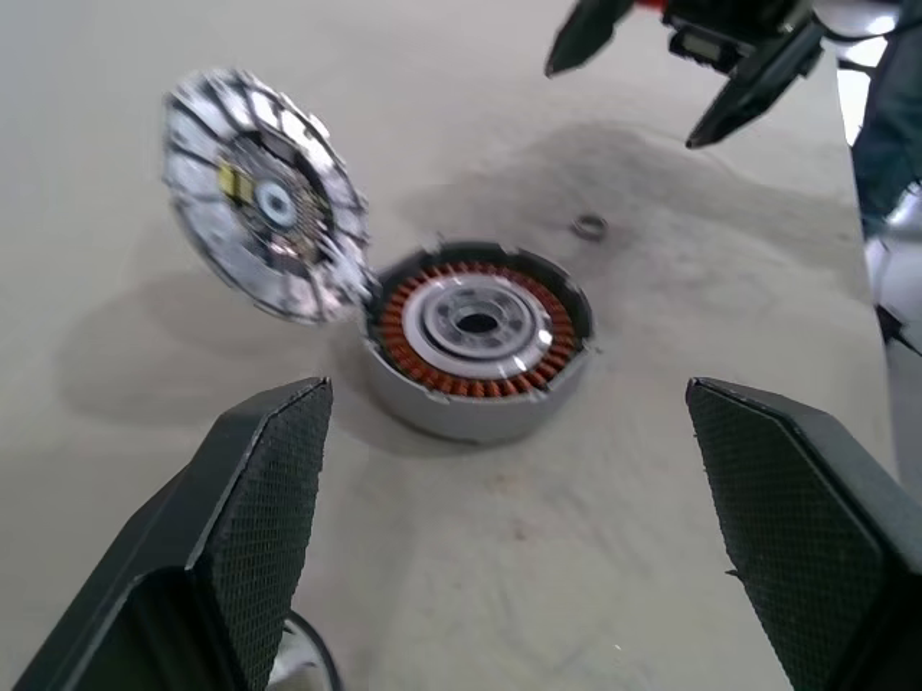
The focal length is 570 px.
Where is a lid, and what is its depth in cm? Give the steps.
Location: (270, 208)
Edges: (198, 73), (331, 320)
Size in pixels = sqrt((331 - 198)^2 + (320 - 73)^2) = 281 px
Real size ≈ 9.2 cm
Distance = focal length * real size / size in pixels = 570 * 9.2 / 281 = 18.7 cm
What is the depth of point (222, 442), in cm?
7.3
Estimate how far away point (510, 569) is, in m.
0.178
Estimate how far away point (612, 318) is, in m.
0.263
